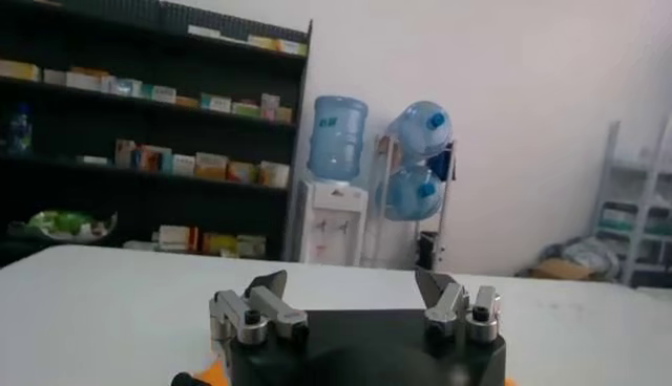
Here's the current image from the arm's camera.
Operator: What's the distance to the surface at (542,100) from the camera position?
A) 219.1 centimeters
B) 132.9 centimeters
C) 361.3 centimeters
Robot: A
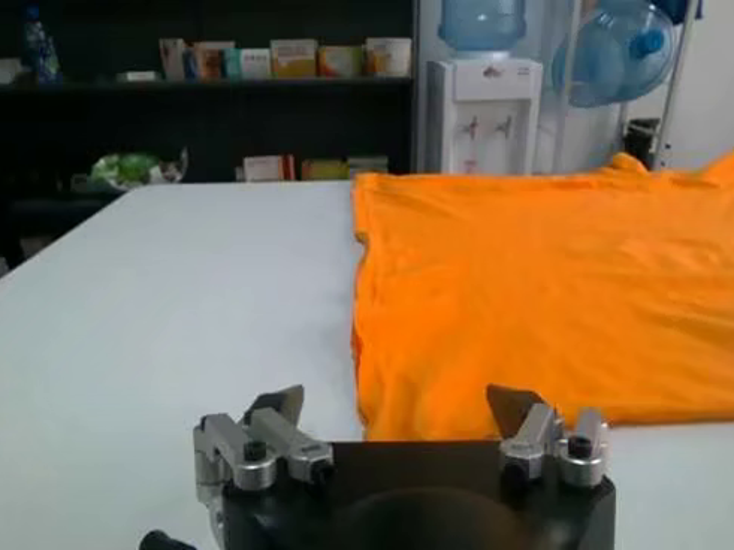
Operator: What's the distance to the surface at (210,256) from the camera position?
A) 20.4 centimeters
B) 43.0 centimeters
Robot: B
